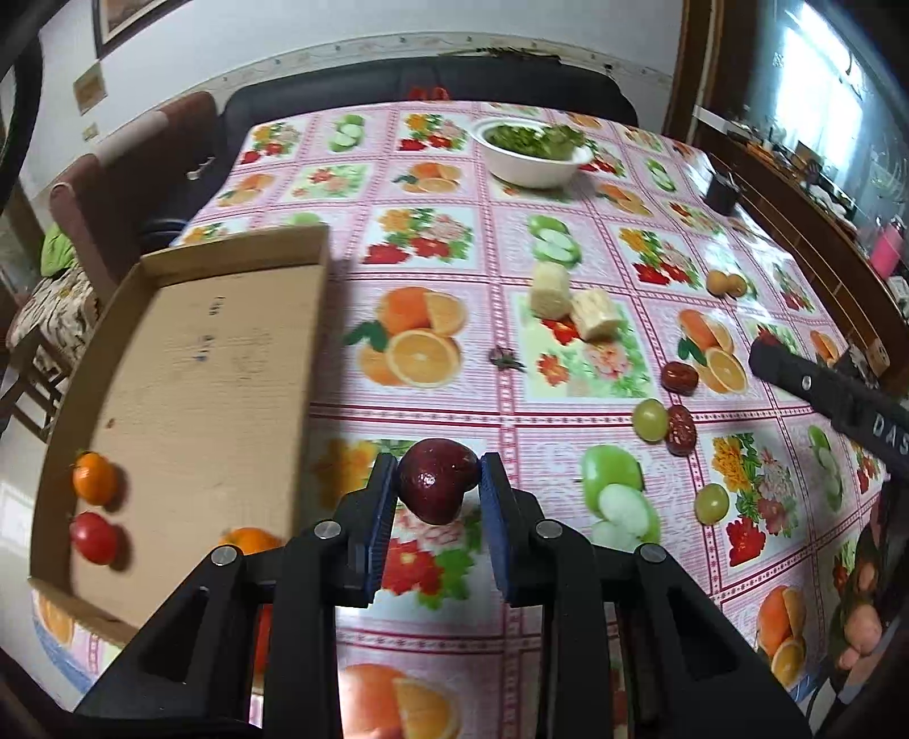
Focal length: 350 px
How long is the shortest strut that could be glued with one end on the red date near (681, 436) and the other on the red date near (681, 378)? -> Around 2 cm.
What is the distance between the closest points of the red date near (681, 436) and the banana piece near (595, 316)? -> Around 7 cm.
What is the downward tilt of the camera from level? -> Around 55 degrees.
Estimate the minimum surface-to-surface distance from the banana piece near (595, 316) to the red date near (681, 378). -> Around 4 cm.
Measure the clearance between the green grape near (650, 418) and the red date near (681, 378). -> Around 3 cm.
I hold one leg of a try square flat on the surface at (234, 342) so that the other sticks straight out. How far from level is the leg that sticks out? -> Around 87 degrees.
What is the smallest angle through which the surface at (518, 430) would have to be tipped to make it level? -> Around 0 degrees.
